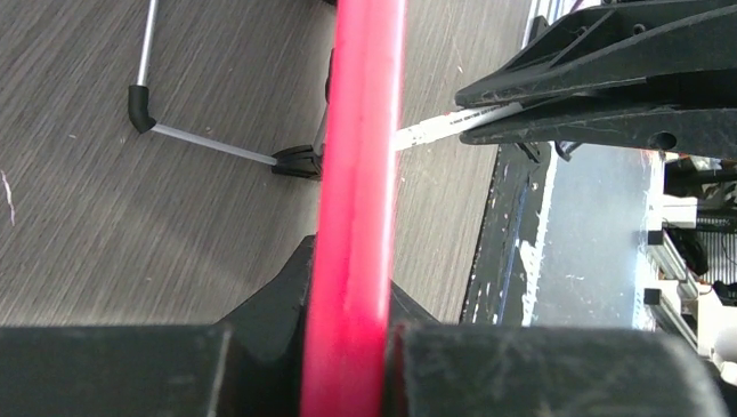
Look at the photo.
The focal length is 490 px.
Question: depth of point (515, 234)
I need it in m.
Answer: Approximately 0.572 metres.

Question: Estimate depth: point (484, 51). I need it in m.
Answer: Approximately 0.558 metres.

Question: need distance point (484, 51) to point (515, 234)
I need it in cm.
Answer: Straight line: 21.0 centimetres.

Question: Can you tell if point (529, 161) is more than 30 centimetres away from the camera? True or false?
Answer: True

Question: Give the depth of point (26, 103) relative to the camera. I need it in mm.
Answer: The camera is 228 millimetres from point (26, 103).

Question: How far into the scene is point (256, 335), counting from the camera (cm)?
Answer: I'd estimate 7.6 centimetres.

